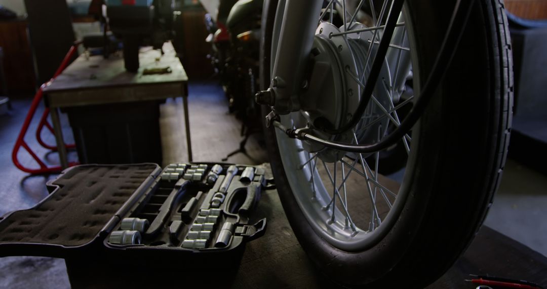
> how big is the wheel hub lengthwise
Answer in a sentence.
I'd guess 0.230 meters.
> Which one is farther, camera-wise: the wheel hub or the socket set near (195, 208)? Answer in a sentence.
The socket set is the farther one.
